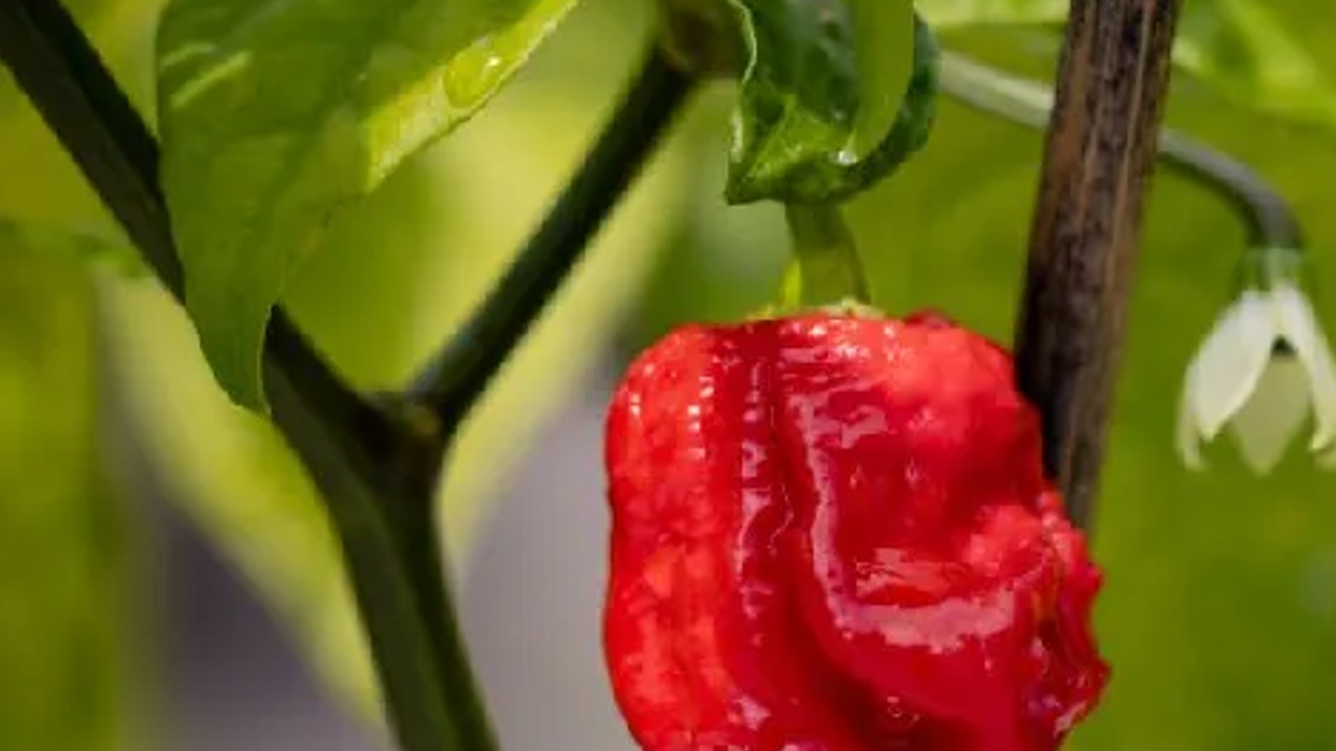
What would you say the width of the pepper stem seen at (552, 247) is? I'd say 4 mm.
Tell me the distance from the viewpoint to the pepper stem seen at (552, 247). Approximately 326 mm.
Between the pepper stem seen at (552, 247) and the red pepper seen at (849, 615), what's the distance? Roughly 43 mm.
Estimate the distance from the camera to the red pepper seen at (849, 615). That's 303 mm.
